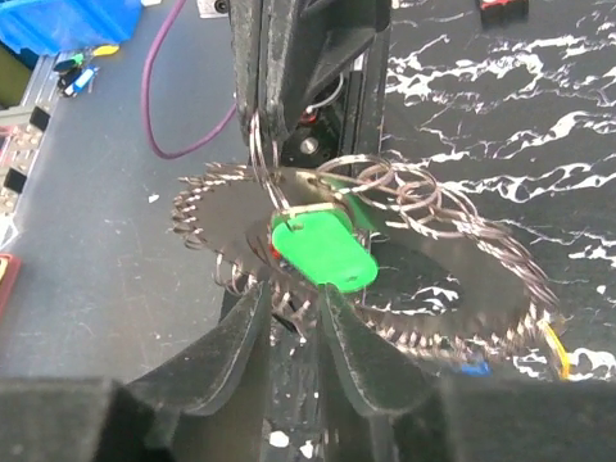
### Depth to pixel (379, 139), please. Round it. Write numbers in words.
fifty-four centimetres

### How far from pixel (263, 75) is pixel (585, 25)? Round it. Write numbers in words.
fifty centimetres

### Tell me which of pixel (245, 402) and pixel (585, 25) sits nearer to the lens.
pixel (245, 402)

### Distance from camera to pixel (103, 248) minus distance to pixel (263, 75): what is it? Round it. Write numbers in words.
forty-nine centimetres

### how far away is pixel (308, 191) from the camera in this shot
Round it. Write numbers in words.
fourteen centimetres

### Estimate the distance that separates pixel (103, 248) and pixel (308, 191). Round it. Write numbers in words.
fifty-five centimetres

### depth of pixel (295, 211)
Round it. Write numbers in words.
fourteen centimetres

